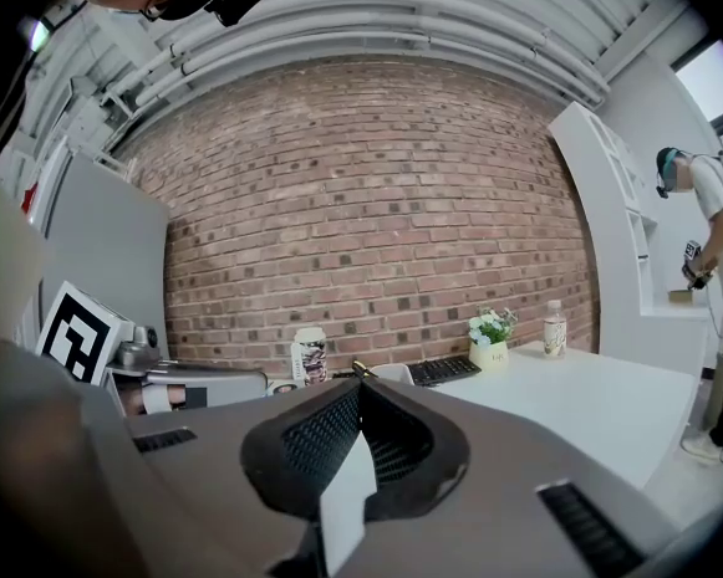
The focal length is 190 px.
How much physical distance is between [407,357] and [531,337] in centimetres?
56.0

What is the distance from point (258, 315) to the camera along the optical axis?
62.6 cm

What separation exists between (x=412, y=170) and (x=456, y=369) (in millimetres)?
722

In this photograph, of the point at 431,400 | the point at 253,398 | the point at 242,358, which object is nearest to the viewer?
the point at 431,400

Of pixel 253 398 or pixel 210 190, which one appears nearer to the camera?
pixel 253 398

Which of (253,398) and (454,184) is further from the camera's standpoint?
(454,184)

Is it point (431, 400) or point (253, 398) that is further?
point (253, 398)

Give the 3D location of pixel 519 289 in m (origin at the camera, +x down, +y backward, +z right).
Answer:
(0.003, -0.637, 0.646)

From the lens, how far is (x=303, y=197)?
644 millimetres

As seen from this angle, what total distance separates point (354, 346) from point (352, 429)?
0.55 metres

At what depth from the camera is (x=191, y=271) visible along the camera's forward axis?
62.9cm

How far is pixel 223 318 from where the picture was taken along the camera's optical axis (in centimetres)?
62.3

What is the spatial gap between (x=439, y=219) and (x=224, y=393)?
74.3 centimetres

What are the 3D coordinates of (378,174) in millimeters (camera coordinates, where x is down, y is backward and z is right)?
(-438, -650, 66)

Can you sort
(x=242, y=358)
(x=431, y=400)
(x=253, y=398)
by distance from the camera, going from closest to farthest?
(x=431, y=400) → (x=253, y=398) → (x=242, y=358)

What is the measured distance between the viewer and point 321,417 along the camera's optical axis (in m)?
0.07

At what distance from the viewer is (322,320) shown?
627 mm

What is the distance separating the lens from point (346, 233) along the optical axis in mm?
639

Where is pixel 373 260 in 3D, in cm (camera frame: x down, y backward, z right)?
(-9.8, -63.6, 4.3)

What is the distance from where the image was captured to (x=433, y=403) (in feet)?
0.24

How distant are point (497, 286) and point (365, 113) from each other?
3.074 ft

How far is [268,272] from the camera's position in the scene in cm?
63.2

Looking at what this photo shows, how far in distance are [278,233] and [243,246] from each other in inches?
5.89
